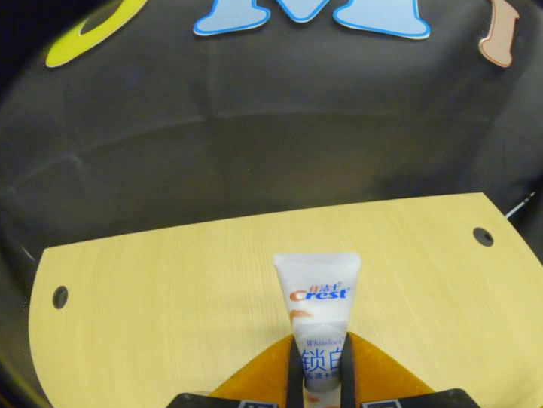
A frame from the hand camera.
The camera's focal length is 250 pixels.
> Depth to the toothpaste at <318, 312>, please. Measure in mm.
99 millimeters
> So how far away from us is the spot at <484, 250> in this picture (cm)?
31.0 centimeters
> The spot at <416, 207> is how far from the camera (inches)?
14.7 inches
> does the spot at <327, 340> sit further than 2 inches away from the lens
yes
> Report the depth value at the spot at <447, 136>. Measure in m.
0.374 meters
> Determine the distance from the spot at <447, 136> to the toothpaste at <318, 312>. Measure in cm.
47.9 centimeters
